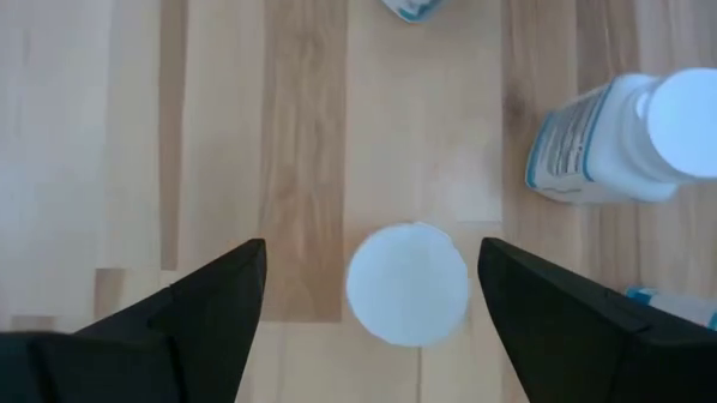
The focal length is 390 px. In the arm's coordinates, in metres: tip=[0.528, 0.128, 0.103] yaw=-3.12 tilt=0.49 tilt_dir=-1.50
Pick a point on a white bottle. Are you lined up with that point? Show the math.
White bottle: pixel (625, 145)
Spot straight below the gripper: (370, 253)
Offset right in the image ≈ 0.095 m
Offset up in the image ≈ 0.040 m
Image right, in the arm's axes = (cos(yaw), sin(yaw)) = (cos(-3.12), sin(-3.12)) = (-1.000, -0.022)
Image up, in the arm's axes = (-sin(yaw), cos(yaw)) = (0.022, -1.000)
Move = offset right × image right + offset up × image up = 0.095 × (-1.000, -0.022) + 0.040 × (0.022, -1.000) = (-0.094, -0.042) m
New position = tip + move = (0.528, 0.128) + (-0.094, -0.042) = (0.434, 0.086) m
Distance to move = √((-0.094)² + (-0.042)²) = 0.103 m
Lined up (within 0.02 m)? 0.103 ≥ 0.02, so no
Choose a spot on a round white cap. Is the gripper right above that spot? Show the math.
Round white cap: pixel (407, 276)
Spot straight below the gripper: (370, 253)
Offset right in the image ≈ 0.013 m
Offset up in the image ≈ -0.008 m
Image right, in the arm's axes = (cos(yaw), sin(yaw)) = (cos(-3.12), sin(-3.12)) = (-1.000, -0.022)
Image up, in the arm's axes = (-sin(yaw), cos(yaw)) = (0.022, -1.000)
Move = offset right × image right + offset up × image up = 0.013 × (-1.000, -0.022) + (-0.008) × (0.022, -1.000) = (-0.013, 0.008) m
New position = tip + move = (0.528, 0.128) + (-0.013, 0.008) = (0.515, 0.136) m
Distance to move = √((-0.013)² + 0.008²) = 0.015 m
Lined up (within 0.02 m)? 0.015 < 0.02, so yes
